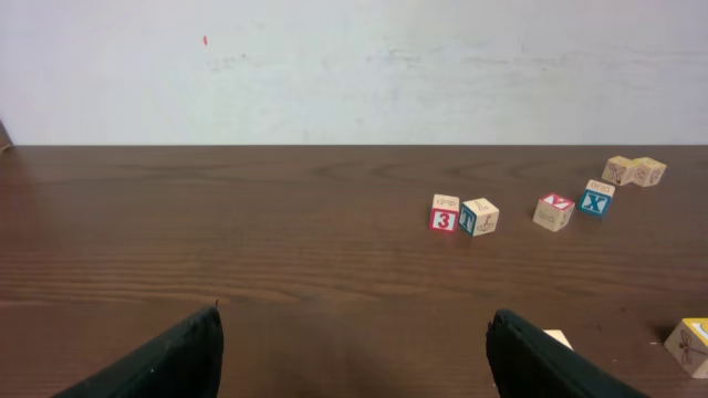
In the real scene, point (457, 128) and point (115, 31) are separated by 545 millimeters, point to point.
The distance between the lens and point (121, 312) is 311 millimeters.
From the camera's viewpoint, the farther of point (225, 286) and point (556, 380) is point (225, 286).
The distance from the camera to point (115, 31) is 519 millimeters.
Between point (457, 128) and point (409, 284), the more distant from the lens is point (457, 128).
The depth of point (686, 326) is 266 millimeters.
